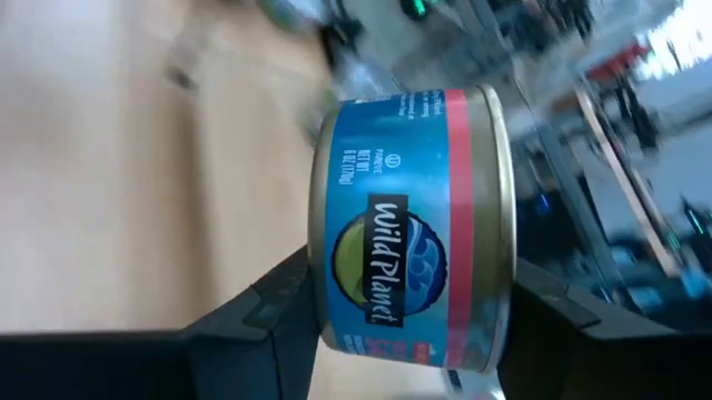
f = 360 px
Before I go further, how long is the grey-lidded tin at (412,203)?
Somewhere around 0.067 metres.

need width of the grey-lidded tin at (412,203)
It measures about 0.044 metres.

